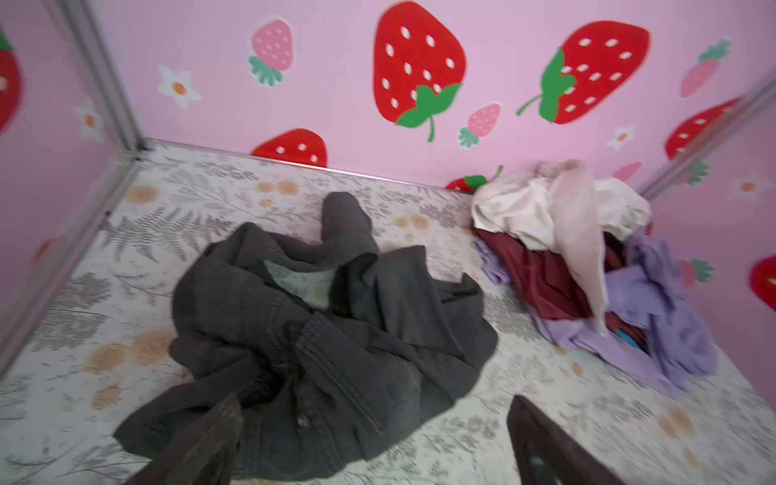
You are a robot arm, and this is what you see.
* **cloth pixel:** <335, 335>
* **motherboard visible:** no
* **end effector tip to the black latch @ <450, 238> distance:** no black latch visible
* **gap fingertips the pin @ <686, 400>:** no pin in this image
